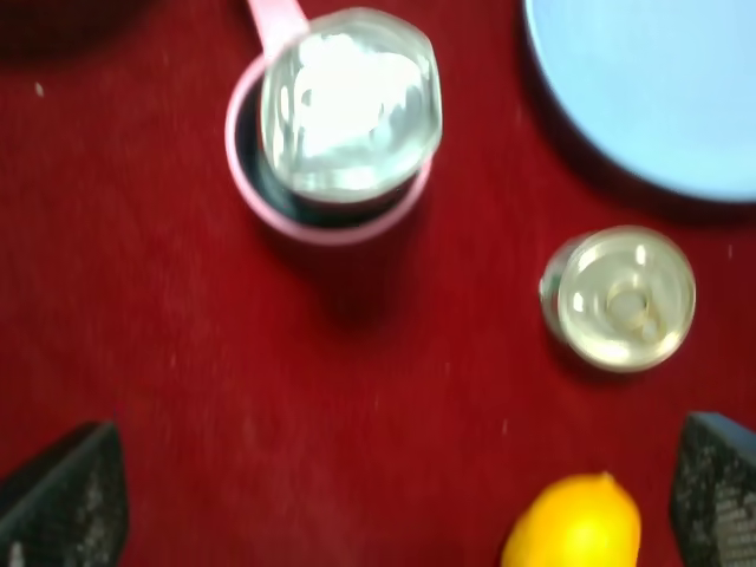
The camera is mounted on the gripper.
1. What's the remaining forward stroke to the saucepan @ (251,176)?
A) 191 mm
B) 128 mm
A) 191 mm
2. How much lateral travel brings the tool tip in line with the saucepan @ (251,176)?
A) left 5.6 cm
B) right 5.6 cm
A) left 5.6 cm
